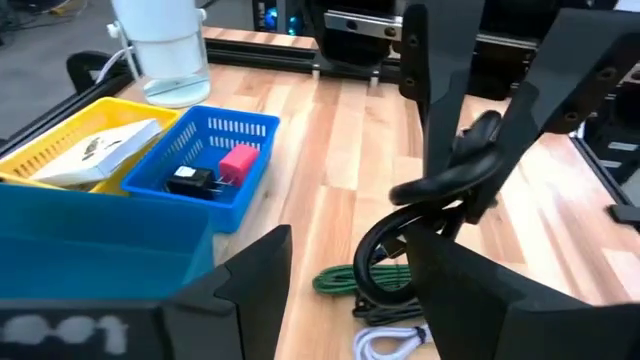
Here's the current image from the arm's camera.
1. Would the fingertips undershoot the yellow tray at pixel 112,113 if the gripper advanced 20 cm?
Yes
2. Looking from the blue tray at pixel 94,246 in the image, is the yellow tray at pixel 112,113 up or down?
Up
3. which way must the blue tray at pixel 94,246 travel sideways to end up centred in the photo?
Right
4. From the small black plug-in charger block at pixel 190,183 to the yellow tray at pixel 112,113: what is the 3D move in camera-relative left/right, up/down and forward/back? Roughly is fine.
Left 13 cm, up 9 cm, forward 7 cm
